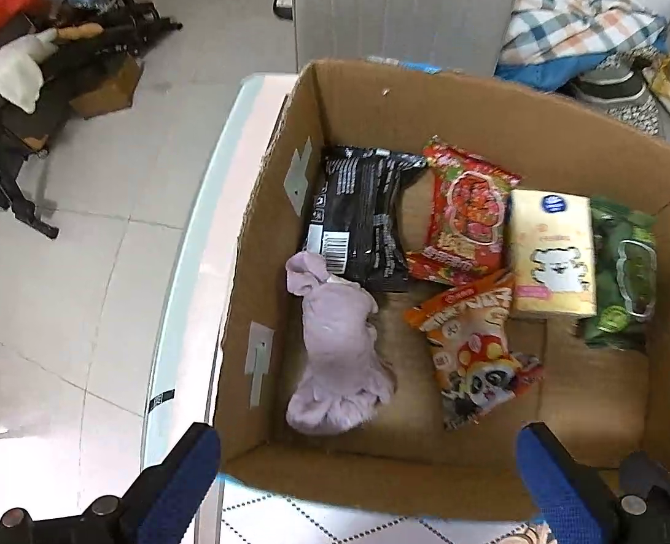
- the purple cloth distance from viewpoint: 22 cm
- the point at x=255, y=419 distance from viewpoint: 21 cm
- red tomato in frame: no
- the point at x=592, y=482 z-depth: 6 cm
